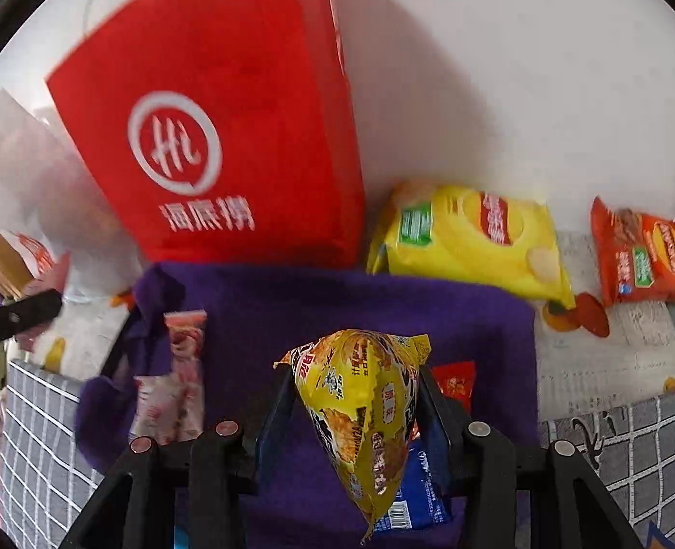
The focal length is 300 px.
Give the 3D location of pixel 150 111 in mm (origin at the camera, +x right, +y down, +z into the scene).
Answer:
(-125, -110, 147)

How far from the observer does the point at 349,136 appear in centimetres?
21.8

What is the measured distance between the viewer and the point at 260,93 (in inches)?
5.31

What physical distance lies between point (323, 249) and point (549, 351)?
20.0cm

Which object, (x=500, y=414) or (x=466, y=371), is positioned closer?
(x=500, y=414)

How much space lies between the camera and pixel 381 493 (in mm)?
72

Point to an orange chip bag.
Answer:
(642, 257)

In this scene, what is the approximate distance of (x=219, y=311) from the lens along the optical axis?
25.5 centimetres

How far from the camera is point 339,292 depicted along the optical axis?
0.230 meters

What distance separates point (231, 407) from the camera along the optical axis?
0.198 meters

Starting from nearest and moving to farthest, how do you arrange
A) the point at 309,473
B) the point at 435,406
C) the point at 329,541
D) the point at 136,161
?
the point at 435,406 < the point at 329,541 < the point at 309,473 < the point at 136,161

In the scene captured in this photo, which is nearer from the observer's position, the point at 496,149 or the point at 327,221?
the point at 327,221

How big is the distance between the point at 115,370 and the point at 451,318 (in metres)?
0.291

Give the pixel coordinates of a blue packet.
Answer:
(420, 494)

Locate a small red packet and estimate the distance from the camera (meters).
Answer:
(456, 378), 0.170 meters

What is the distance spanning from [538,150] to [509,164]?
3.6cm

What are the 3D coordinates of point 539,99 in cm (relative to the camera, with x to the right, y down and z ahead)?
(17.6, -16.1, 18.6)

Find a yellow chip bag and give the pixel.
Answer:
(473, 238)

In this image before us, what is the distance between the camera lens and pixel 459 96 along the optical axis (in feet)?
0.683

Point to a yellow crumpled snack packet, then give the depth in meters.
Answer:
[362,412], 0.073 meters

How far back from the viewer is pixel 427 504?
12.3cm

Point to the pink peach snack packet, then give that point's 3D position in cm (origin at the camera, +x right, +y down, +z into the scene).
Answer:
(174, 393), at (-12.2, 8.4, 18.3)

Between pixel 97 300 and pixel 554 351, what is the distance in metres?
0.516
